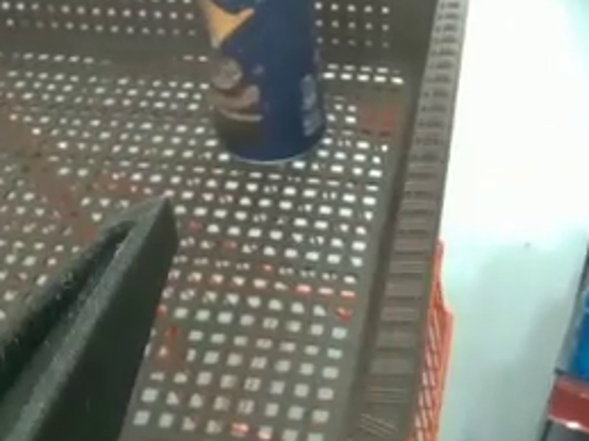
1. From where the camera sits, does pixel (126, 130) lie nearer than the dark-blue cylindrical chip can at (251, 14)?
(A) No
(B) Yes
(A)
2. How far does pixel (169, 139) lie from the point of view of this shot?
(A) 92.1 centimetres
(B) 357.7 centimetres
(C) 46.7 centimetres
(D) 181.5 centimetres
(C)
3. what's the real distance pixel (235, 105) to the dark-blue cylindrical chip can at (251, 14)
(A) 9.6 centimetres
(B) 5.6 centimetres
(B)
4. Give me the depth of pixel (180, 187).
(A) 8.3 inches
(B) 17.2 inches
(B)
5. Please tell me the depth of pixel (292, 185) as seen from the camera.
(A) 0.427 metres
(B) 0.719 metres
(A)
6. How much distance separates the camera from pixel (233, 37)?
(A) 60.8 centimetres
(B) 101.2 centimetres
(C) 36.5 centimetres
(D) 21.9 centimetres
(C)
